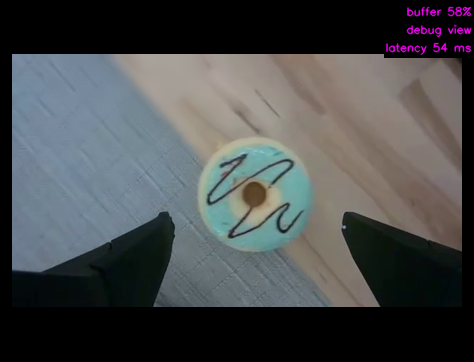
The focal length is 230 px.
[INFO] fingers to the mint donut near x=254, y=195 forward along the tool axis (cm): 5.6
